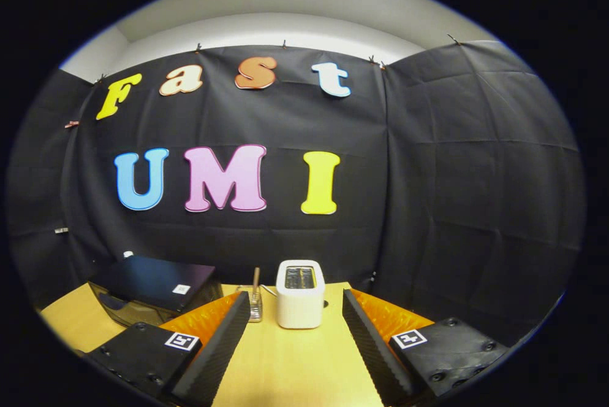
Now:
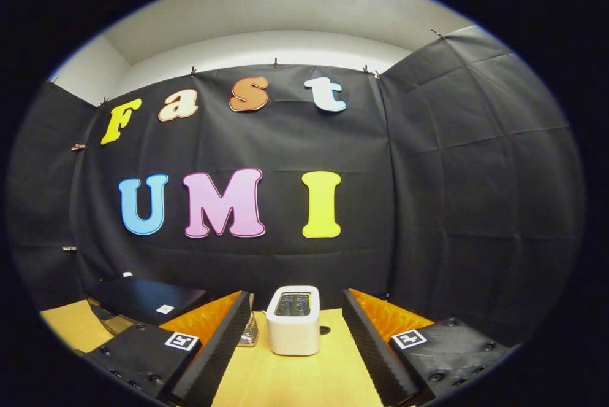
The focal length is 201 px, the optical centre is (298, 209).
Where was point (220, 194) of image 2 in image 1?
[222, 168]
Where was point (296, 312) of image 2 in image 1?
[301, 285]
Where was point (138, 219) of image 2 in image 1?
[135, 194]
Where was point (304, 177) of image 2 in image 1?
[306, 155]
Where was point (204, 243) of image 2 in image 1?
[204, 217]
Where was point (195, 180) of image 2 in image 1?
[197, 154]
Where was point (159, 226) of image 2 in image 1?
[157, 200]
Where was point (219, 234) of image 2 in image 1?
[219, 208]
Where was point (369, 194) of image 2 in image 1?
[364, 177]
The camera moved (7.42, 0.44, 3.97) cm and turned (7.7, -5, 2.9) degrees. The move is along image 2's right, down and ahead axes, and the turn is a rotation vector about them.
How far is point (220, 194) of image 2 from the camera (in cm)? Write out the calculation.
In image 1: (222, 168)
Lens distortion: too large to triangulate
Estimated depth: about 80.7 cm
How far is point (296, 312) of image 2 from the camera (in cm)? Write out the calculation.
In image 1: (301, 285)
Lens distortion: too large to triangulate
Estimated depth: about 42.3 cm
